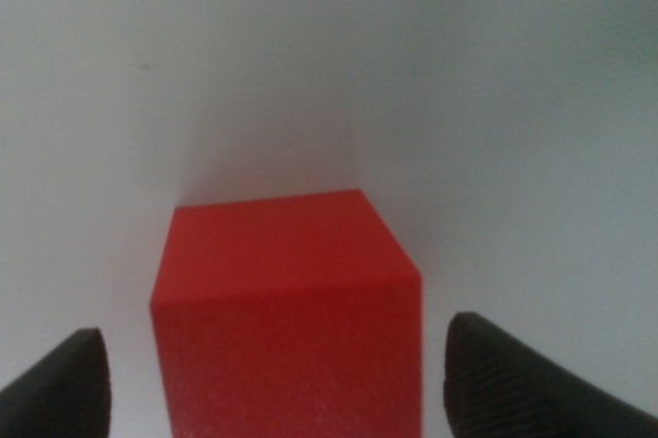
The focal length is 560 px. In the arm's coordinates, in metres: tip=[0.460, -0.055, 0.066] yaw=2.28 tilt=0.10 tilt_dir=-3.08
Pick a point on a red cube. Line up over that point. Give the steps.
Red cube: at (287, 314)
Spot straight below the gripper: (288, 358)
Gap right in the image ≈ -0.001 m
Gap up in the image ≈ 0.018 m
Image right, in the arm's axes = (cos(yaw), sin(yaw)) = (cos(2.28), sin(2.28)) = (-0.651, 0.759)
Image up, in the arm's axes = (-sin(yaw), cos(yaw)) = (-0.759, -0.651)
Move = gap right · image right + gap up · image up = -0.001 · (-0.651, 0.759) + 0.018 · (-0.759, -0.651) = (-0.013, -0.012) m
New position = tip + move = (0.460, -0.055) + (-0.013, -0.012) = (0.447, -0.067) m
Distance to move = √((-0.013)² + (-0.012)²) = 0.018 m
Lined up before the move (within 0.02 m)? 0.018 < 0.02, so yes
